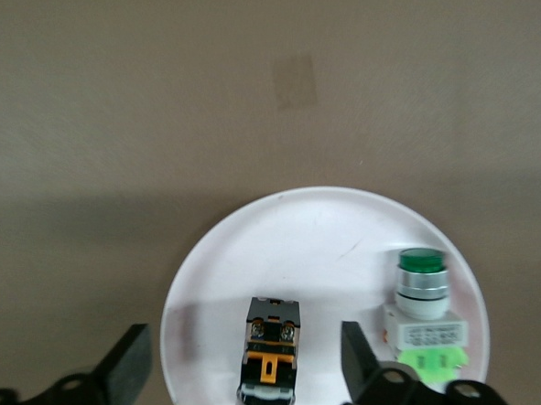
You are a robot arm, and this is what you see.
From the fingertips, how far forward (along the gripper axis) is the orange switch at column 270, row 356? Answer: about 1.5 centimetres
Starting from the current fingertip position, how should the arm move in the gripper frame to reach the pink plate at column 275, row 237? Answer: right by 1.4 centimetres, up by 3.6 centimetres and forward by 4.9 centimetres
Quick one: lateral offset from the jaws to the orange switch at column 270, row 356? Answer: right by 1.1 centimetres
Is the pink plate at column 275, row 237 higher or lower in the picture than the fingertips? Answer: higher
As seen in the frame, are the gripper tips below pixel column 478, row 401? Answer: no
